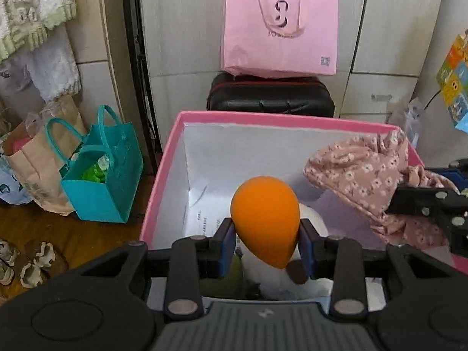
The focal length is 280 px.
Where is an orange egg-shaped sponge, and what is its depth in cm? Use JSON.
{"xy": [265, 215], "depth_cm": 13.6}
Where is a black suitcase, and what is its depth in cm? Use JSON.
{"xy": [305, 96], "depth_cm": 77.0}
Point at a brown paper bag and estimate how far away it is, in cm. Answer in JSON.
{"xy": [35, 165], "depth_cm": 66.8}
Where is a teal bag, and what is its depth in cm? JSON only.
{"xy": [107, 203], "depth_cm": 71.5}
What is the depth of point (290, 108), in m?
0.754
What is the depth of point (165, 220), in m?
0.185
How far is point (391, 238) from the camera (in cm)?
17.2
